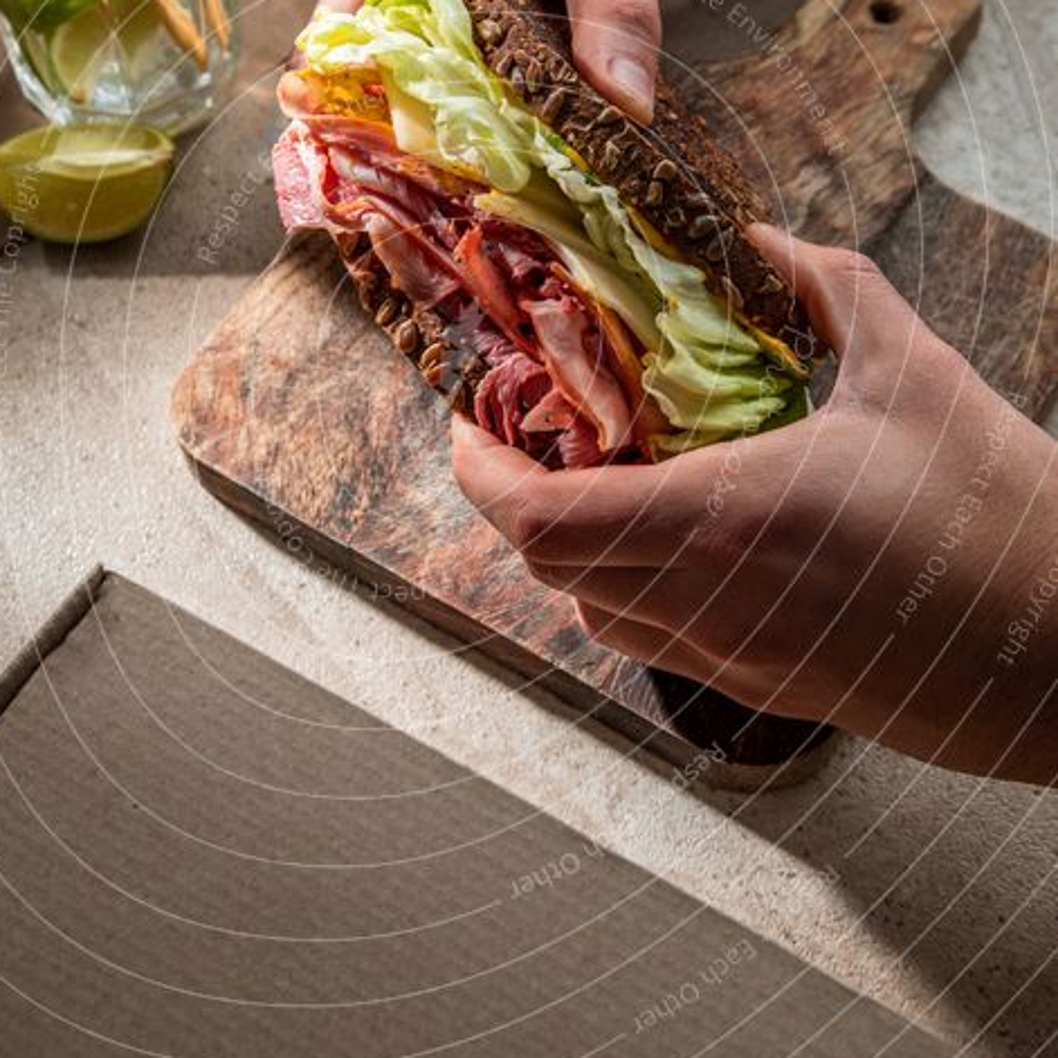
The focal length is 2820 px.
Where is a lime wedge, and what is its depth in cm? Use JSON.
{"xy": [79, 180], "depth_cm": 68.9}
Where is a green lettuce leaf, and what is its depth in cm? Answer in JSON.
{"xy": [555, 205], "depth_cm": 63.0}
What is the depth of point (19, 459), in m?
0.681
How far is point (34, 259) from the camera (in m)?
0.710
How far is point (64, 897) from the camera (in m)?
0.610
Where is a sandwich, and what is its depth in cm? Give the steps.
Location: (535, 223)
Edges: (315, 16), (764, 430)
Size in the image = sqrt((764 - 315)**2 + (430 - 16)**2) = 611 px
Actual size ~ 13.7 cm
Distance from the camera = focal length * actual size / size in the image = 2820 * 13.7 / 611 = 63.2 cm
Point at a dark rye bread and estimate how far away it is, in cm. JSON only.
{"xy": [634, 151], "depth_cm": 61.4}
